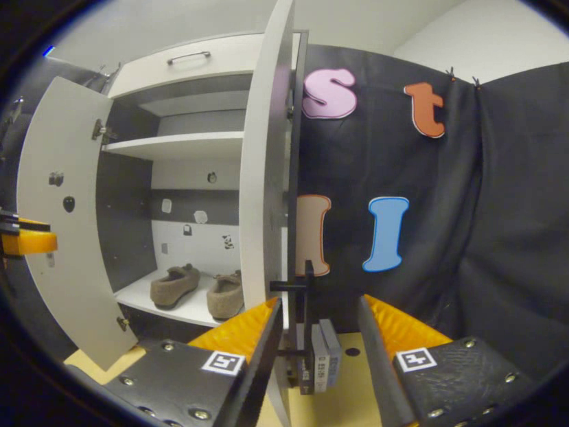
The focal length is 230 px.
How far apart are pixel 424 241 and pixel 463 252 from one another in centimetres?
22.4

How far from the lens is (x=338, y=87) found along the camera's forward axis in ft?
2.110

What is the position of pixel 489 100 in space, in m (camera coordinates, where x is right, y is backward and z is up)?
(0.906, -0.540, 0.597)

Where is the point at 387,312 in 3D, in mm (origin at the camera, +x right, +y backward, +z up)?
(60, -112, -70)

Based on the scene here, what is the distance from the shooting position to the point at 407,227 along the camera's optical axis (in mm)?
691

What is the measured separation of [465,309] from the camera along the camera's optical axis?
1.936 ft

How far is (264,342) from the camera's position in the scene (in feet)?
0.311

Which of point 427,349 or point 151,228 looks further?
point 151,228

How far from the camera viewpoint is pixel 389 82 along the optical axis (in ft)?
2.109

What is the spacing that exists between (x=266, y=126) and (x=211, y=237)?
629mm

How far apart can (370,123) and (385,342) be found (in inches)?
29.57

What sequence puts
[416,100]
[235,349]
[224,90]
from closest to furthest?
[235,349] → [224,90] → [416,100]

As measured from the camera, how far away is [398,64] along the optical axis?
0.639m

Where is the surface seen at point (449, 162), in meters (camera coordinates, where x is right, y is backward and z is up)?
(0.624, -0.650, 0.224)

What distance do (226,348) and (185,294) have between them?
591 mm

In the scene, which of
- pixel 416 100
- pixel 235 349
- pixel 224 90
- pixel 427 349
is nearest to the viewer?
pixel 427 349

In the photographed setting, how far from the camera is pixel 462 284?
0.632 m

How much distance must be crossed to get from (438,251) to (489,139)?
0.597 metres

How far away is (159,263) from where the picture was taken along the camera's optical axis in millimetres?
719

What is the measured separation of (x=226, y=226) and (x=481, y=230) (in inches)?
37.15

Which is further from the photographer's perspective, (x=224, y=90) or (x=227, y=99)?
(x=227, y=99)

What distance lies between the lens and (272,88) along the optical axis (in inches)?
5.47
